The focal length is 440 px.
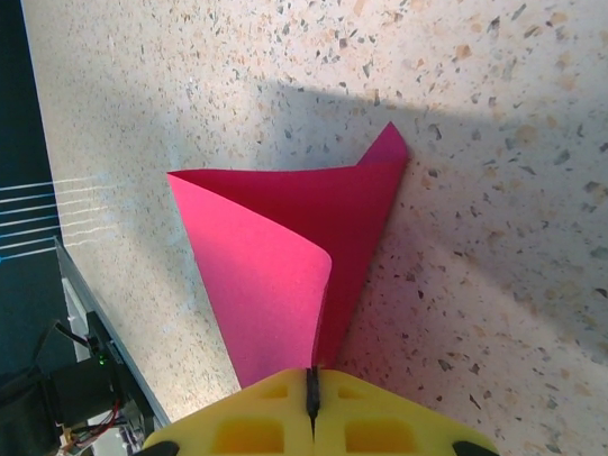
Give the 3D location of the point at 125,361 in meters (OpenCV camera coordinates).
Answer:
(-0.194, 0.145, 0.477)

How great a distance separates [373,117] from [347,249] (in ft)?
0.128

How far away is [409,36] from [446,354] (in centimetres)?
8.6

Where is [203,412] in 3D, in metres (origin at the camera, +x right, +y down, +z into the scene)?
(-0.016, 0.030, 0.071)

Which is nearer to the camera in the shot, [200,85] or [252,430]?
[252,430]

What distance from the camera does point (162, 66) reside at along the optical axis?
0.776 ft

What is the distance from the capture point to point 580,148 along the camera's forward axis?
86 millimetres

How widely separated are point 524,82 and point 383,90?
0.039 meters

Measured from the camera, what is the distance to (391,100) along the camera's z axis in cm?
12.0

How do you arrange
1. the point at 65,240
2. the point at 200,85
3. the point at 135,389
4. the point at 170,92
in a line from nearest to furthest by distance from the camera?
the point at 200,85 < the point at 170,92 < the point at 135,389 < the point at 65,240

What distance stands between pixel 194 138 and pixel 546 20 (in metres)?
0.172

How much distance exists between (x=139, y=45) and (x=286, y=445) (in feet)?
0.838

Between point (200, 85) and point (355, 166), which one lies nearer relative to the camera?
point (355, 166)

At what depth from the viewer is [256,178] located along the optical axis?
131 millimetres

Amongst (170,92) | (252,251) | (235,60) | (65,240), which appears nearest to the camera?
(252,251)

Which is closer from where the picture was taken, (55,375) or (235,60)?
(235,60)

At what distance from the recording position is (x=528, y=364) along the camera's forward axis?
0.104 meters

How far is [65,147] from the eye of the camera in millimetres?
493

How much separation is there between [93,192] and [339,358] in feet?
1.153

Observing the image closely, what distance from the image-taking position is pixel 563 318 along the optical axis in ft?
0.312

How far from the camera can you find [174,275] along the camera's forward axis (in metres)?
0.290

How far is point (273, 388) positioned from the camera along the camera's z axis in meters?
0.081

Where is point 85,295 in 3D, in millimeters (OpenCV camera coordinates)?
(-295, 92, 594)
